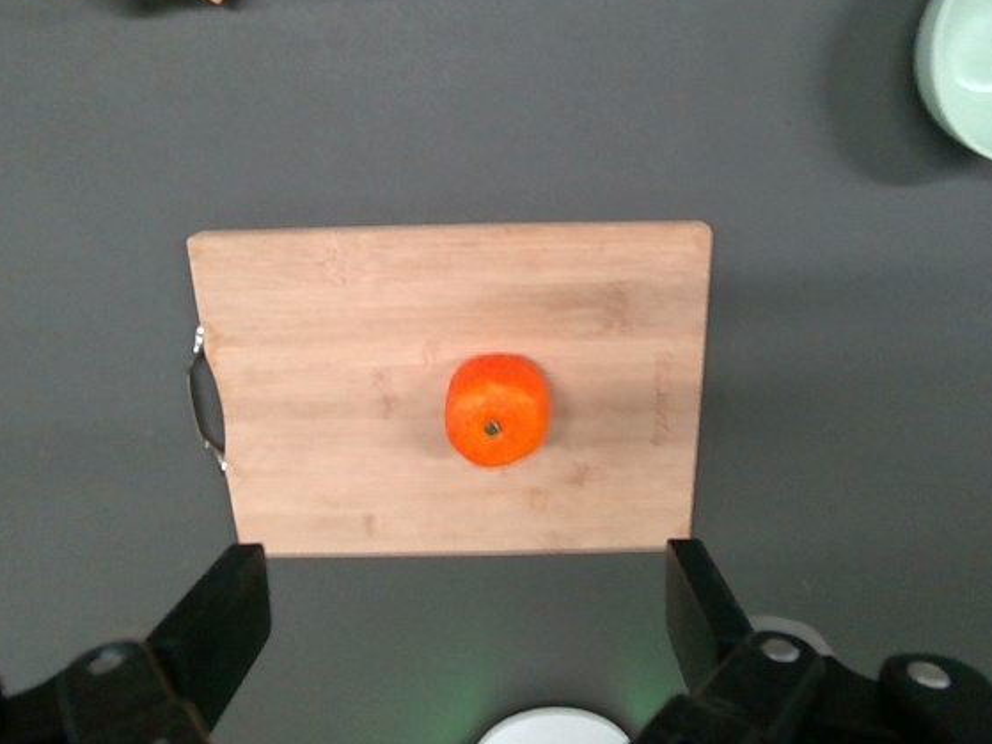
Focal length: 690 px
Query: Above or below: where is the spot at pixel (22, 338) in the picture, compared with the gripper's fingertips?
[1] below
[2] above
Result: [2]
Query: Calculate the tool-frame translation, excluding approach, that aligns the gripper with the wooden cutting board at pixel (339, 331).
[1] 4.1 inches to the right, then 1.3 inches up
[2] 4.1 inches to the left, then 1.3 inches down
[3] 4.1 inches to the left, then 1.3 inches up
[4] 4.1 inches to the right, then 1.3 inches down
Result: [3]
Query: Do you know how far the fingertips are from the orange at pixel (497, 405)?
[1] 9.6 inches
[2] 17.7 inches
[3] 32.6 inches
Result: [1]
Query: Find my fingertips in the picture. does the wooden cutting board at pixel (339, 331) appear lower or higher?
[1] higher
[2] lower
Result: [1]
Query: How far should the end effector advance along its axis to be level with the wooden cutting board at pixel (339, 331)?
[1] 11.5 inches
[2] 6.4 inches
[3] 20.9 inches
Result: [1]
